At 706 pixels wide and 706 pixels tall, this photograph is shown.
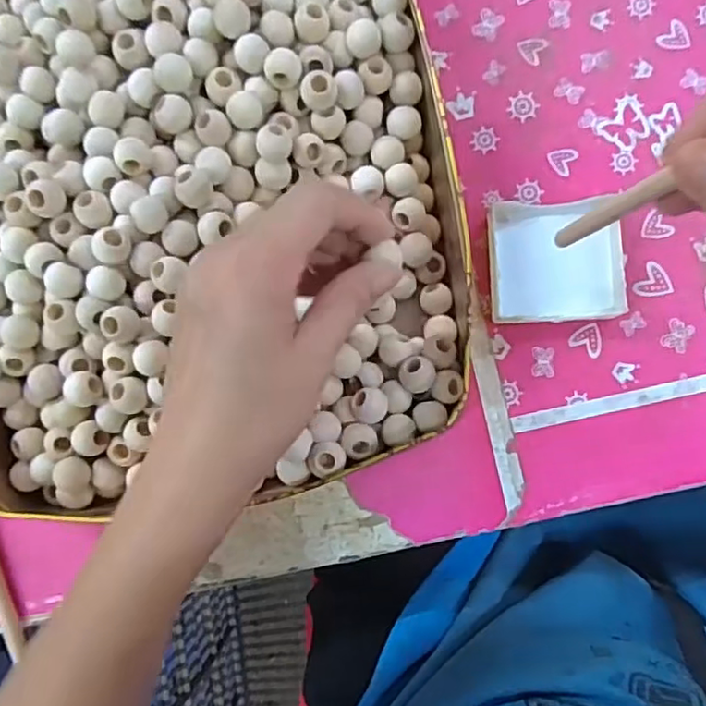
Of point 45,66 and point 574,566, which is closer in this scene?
point 45,66

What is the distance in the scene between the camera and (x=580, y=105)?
0.392m

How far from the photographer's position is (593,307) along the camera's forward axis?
371 mm

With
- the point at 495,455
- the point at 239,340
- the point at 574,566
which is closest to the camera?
the point at 239,340

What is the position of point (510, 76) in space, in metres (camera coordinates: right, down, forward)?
(0.099, -0.172, 0.396)

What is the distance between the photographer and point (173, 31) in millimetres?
342

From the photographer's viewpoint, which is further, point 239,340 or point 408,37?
point 408,37

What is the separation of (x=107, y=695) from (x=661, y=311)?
354 mm

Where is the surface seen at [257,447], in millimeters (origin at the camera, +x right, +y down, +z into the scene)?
(-38, 38, 247)

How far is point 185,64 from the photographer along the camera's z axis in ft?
1.110

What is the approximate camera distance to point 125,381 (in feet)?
1.072

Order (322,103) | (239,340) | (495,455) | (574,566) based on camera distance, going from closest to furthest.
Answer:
(239,340)
(322,103)
(495,455)
(574,566)

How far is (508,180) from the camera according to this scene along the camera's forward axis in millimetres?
390

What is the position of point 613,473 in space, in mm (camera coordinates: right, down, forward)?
(157, 74, 370)

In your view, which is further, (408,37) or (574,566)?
(574,566)

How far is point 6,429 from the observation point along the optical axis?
36.2 cm

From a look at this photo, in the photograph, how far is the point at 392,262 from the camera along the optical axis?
27.9cm

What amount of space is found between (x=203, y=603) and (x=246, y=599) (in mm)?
155

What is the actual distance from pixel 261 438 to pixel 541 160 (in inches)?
10.22

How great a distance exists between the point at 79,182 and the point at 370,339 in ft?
0.580

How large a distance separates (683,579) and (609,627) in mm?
87

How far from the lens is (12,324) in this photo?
0.339 meters

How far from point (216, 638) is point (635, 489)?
0.744 m
